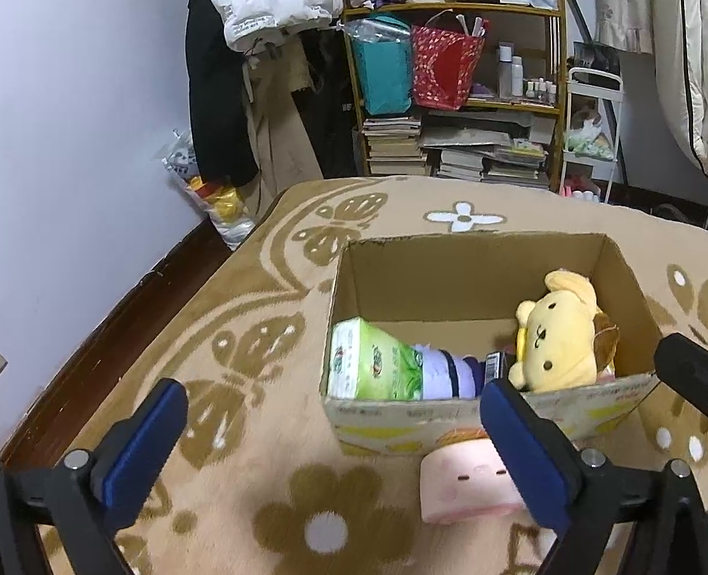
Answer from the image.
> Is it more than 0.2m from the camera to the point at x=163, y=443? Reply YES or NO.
NO.
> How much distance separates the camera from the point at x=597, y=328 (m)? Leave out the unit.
0.216
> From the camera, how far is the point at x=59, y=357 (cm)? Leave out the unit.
82.0
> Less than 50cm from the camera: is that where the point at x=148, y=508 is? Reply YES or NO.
YES.
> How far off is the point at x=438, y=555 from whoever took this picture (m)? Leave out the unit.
0.205
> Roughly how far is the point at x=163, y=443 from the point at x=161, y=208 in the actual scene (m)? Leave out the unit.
1.239
